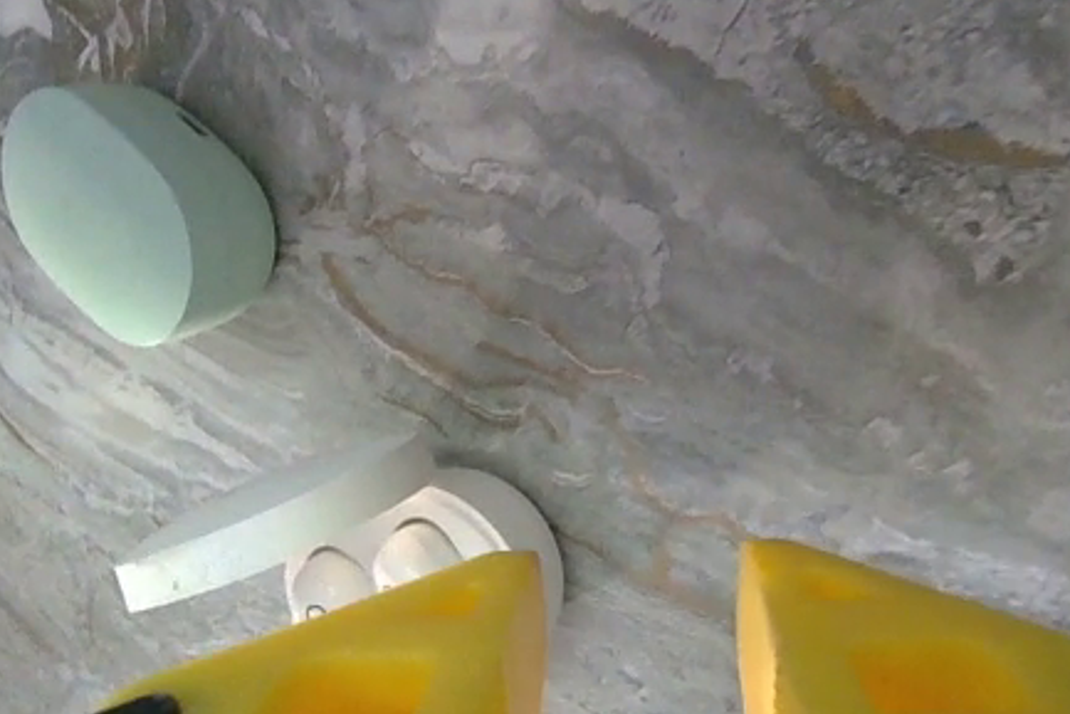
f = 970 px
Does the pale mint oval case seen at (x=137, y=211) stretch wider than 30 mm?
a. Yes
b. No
a
